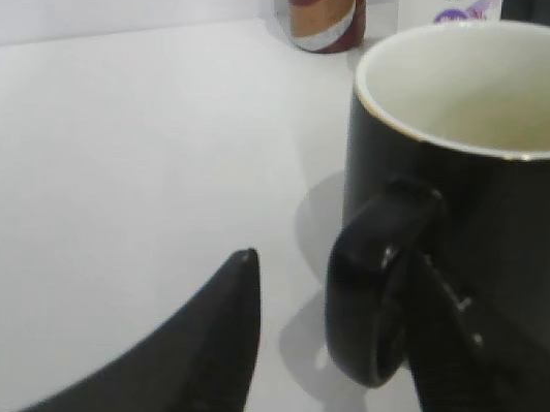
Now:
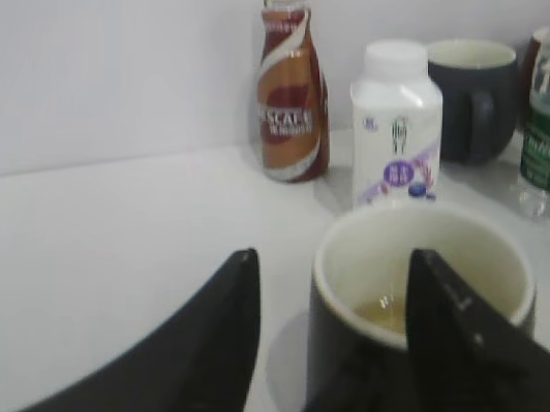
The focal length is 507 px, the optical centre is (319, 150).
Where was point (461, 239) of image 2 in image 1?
[544, 62]
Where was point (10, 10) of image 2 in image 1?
out of view
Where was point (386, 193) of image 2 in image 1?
hidden
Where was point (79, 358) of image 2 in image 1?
[86, 214]
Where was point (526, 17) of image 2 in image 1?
out of view
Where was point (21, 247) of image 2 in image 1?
[27, 110]
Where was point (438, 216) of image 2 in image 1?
[515, 35]
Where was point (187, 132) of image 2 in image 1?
[206, 1]
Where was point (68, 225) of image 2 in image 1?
[78, 91]
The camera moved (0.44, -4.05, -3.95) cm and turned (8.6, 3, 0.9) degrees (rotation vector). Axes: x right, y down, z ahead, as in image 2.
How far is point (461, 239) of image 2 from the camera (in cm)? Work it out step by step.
Same point in image 1: (544, 62)
Lens distortion: small
Corrected for the turn = (544, 62) rotated by (-8.6, -3, -0.9) degrees = (509, 137)
Shift in y = 137 - 239 = -102 px
Pixels from centre = 137 - 150 = -13 px
Depth = (focal length * move down - pixels from centre * move ahead) / shift = (507 * (-4.05) - (-13) * (-3.95)) / (-102) = (-2053.35 - 51.35) / (-102) = -2104.7 / (-102) = 20.6 cm
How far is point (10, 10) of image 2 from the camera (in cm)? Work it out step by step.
Same point in image 1: out of view, so can't triangulate
Depth ~ 39.2 cm
